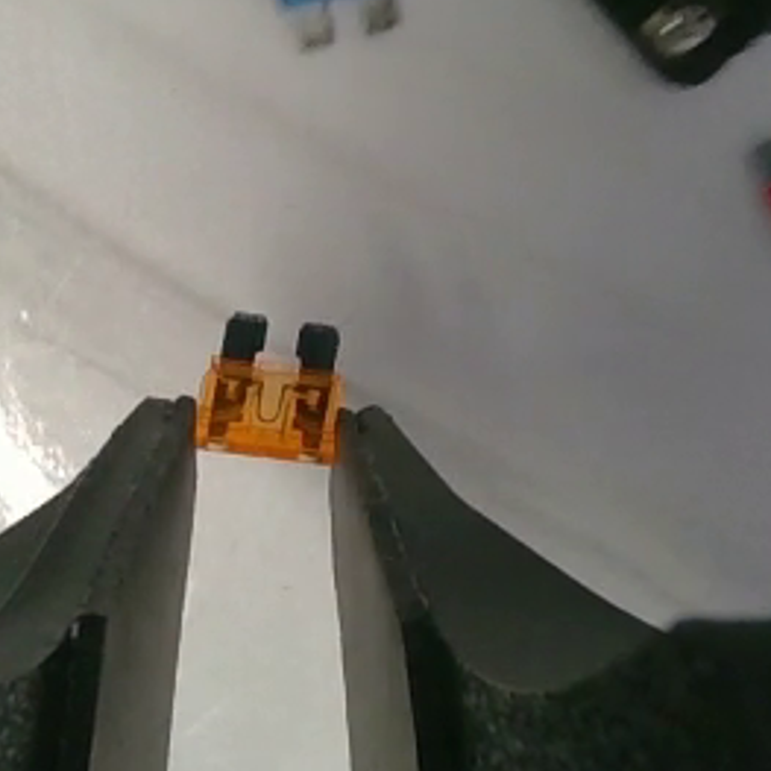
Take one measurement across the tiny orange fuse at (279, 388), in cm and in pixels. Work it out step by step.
Real size ≈ 1.7 cm
Edges: (207, 380), (338, 395)
Size in pixels = √((338 - 207)² + (395 - 380)²) = 132 px
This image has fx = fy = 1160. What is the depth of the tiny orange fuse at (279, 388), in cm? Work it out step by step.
Distance from the camera = focal length · real size / size in pixels = 1160 · 1.7 / 132 = 14.9 cm
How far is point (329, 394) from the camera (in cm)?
14.6
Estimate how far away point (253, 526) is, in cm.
19.5
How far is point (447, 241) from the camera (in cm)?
18.2
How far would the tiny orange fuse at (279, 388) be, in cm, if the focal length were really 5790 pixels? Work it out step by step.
Distance from the camera = focal length · real size / size in pixels = 5790 · 1.7 / 132 = 74.6 cm
